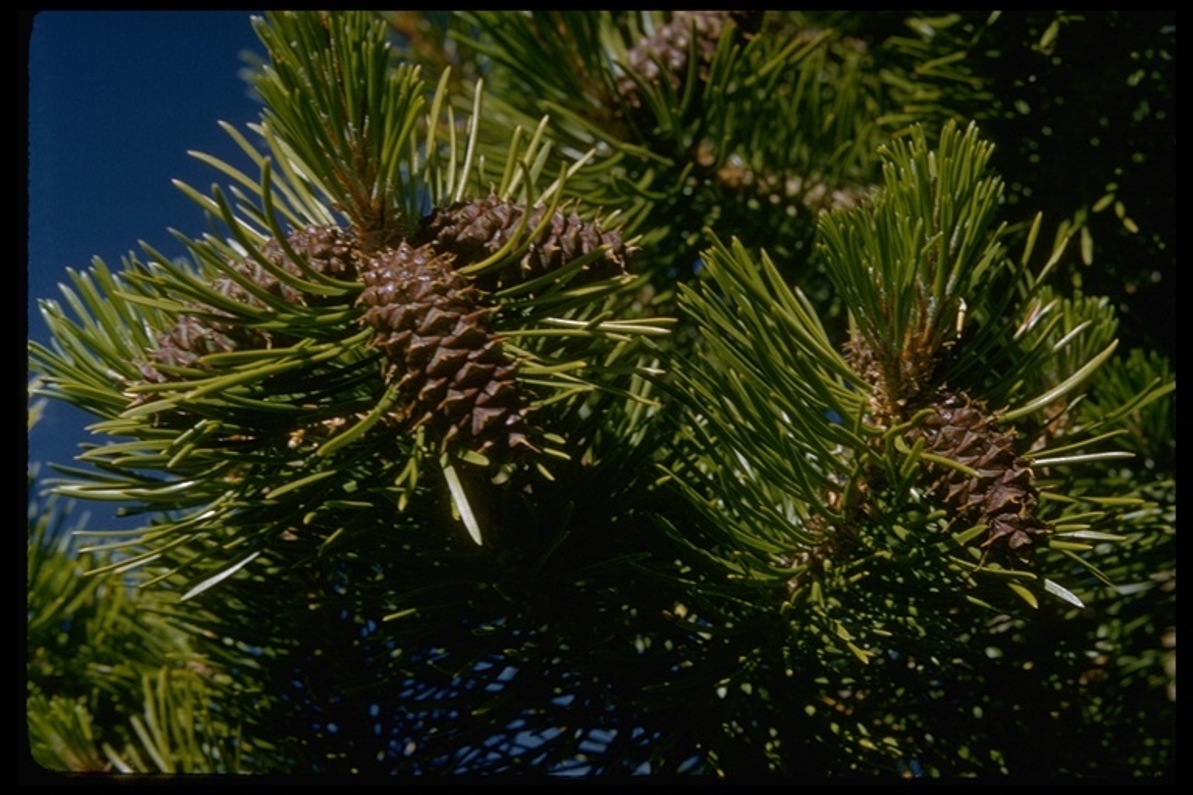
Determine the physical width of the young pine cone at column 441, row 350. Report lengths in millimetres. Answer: 23 millimeters
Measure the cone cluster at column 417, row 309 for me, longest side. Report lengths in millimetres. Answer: 96 millimeters
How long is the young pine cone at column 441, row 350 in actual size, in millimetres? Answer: 47 millimeters
